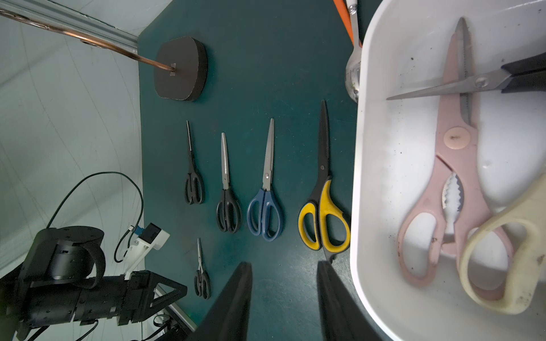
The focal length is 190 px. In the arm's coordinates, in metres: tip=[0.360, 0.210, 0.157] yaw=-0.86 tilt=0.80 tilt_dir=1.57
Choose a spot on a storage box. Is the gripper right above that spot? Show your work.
Storage box: at (380, 206)
Spot straight below the gripper: (363, 220)
Error right in the image ≈ 0.020 m
Error up in the image ≈ 0.019 m
Image right, in the arm's axes = (cos(yaw), sin(yaw)) = (cos(-0.86), sin(-0.86)) = (0.652, -0.758)
Image up, in the arm's axes = (-sin(yaw), cos(yaw)) = (0.758, 0.652)
Move = error right * image right + error up * image up = 0.020 * (0.652, -0.758) + 0.019 * (0.758, 0.652) = (0.027, -0.003) m
Target = tip + move = (0.360, 0.210) + (0.027, -0.003) = (0.387, 0.207) m
Length of the move = sqrt(0.027^2 + (-0.003)^2) = 0.027 m
Lined up (within 0.02 m)? 0.027 >= 0.02, so no
